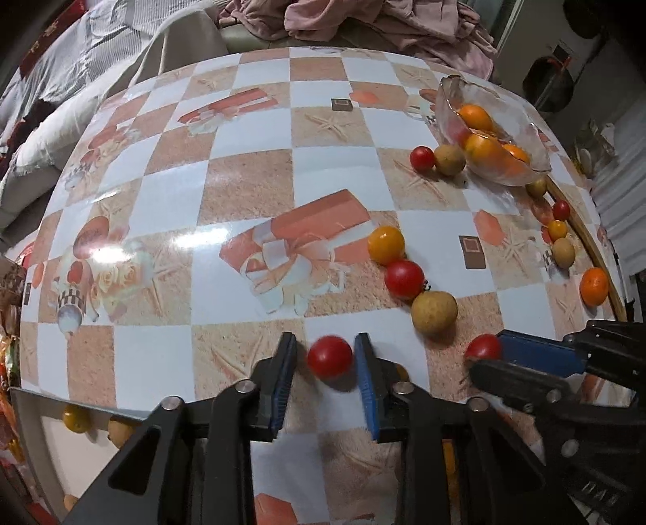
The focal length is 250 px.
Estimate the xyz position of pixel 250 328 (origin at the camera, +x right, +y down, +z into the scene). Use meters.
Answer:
(-0.041, 0.029, 0.128)

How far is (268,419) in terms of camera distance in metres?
0.068

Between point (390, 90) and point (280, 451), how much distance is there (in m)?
0.336

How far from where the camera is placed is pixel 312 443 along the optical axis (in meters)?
0.110

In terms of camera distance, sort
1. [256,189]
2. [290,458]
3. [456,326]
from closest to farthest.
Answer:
[290,458] → [456,326] → [256,189]

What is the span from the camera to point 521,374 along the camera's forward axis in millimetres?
78

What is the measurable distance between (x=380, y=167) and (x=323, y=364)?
0.469ft

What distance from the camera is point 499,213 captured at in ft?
0.550

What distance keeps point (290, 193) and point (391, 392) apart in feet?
0.437

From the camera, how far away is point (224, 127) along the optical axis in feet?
0.592

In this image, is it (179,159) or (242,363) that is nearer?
(242,363)

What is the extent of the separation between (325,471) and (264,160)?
20.7 cm

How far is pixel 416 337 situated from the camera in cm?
13.2

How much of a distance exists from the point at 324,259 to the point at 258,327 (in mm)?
54

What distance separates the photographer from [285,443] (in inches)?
4.29

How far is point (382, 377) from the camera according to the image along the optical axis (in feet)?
0.281

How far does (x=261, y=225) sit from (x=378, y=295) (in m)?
0.083

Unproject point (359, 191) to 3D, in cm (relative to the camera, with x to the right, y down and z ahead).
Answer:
(2.4, -5.7, 16.2)

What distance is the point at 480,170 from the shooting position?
0.163 metres

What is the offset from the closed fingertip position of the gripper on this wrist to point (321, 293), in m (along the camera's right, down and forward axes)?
(-0.002, -0.025, 0.007)

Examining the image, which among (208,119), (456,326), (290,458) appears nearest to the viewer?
(290,458)

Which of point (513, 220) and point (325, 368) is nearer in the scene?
point (325, 368)

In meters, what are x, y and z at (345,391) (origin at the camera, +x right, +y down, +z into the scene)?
(0.011, 0.061, 0.121)

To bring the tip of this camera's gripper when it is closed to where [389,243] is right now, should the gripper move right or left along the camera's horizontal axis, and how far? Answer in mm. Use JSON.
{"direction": "right", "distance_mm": 35}

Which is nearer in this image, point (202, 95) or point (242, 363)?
point (242, 363)

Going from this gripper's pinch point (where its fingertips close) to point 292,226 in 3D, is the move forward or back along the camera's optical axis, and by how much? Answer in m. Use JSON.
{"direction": "forward", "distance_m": 0.019}

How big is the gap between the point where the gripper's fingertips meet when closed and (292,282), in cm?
3.6
